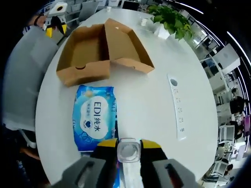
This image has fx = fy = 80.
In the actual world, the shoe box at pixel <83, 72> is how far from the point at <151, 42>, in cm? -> 45 centimetres
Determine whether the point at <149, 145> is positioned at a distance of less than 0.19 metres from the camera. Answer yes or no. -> yes
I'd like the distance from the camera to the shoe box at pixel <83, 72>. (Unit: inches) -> 7 inches
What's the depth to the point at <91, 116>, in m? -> 0.19 metres
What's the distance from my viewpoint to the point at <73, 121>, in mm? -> 178 millimetres
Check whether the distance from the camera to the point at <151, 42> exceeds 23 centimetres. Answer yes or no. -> yes
